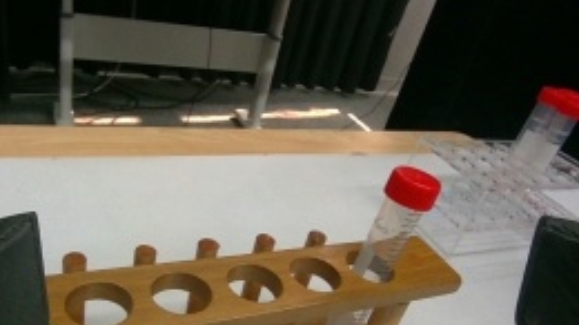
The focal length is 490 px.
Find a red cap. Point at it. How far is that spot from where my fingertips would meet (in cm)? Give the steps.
Where the fingertips would meet: at (277, 246), depth ≈ 11.4 cm
Red cap: at (410, 188), depth ≈ 19.3 cm
Ahead = object depth − fingertip depth = 19.3 − 11.4 = 7.9 cm
Right of the fingertips ≈ 6.0 cm
Down from the fingertips ≈ -1.8 cm
Total distance = √(ahead² + right² + down²) = √(7.9² + 6.0² + (-1.8)²) = 10.1 cm
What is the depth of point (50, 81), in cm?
204.6
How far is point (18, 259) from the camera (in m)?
0.08
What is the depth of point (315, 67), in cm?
252.6
